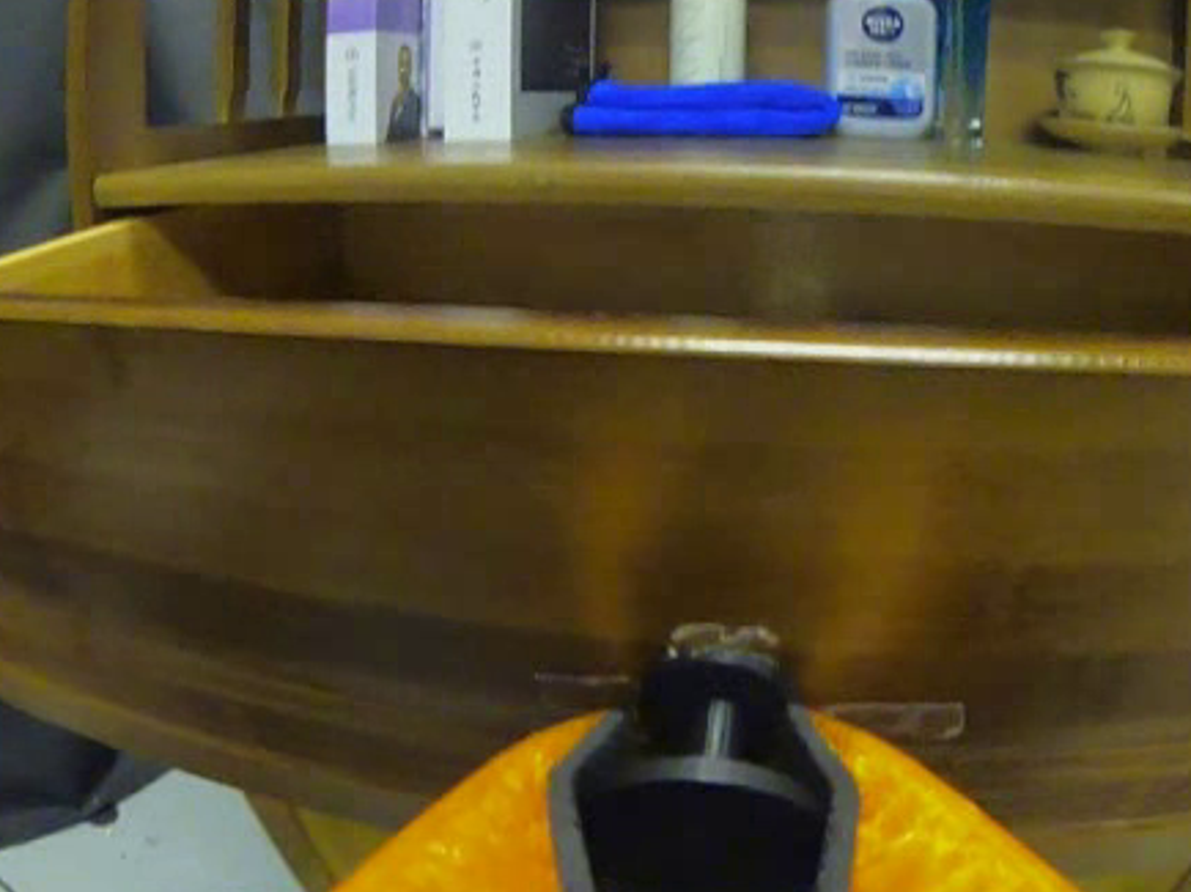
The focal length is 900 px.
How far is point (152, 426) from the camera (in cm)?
15.2
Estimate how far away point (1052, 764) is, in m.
0.160
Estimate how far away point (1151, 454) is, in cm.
13.4
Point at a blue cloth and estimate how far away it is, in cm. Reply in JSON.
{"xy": [761, 108], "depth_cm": 42.6}
